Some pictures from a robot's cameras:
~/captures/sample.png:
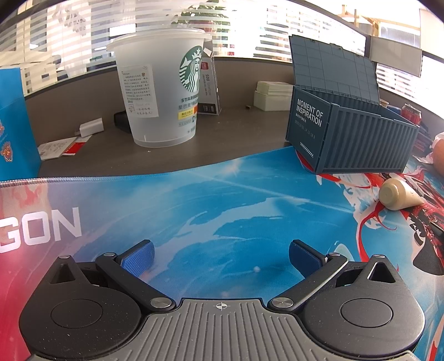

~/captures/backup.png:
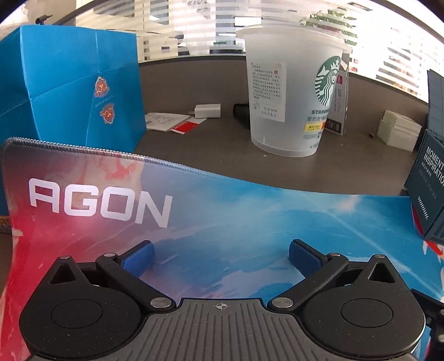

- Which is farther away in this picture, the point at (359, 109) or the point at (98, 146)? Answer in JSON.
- {"result": "point at (359, 109)"}
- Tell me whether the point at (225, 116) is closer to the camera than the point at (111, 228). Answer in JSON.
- {"result": false}
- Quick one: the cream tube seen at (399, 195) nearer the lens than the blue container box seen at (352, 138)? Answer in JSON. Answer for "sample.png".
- {"result": true}
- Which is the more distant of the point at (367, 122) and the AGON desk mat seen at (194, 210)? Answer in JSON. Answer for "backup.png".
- {"result": "point at (367, 122)"}
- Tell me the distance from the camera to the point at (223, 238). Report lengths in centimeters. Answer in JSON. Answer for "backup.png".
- {"result_cm": 16.7}
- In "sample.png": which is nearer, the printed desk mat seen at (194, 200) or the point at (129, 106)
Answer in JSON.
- {"result": "printed desk mat seen at (194, 200)"}
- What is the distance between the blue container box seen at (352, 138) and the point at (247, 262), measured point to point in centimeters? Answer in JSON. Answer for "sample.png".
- {"result_cm": 21.0}
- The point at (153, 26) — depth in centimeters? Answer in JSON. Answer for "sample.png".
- {"result_cm": 32.5}
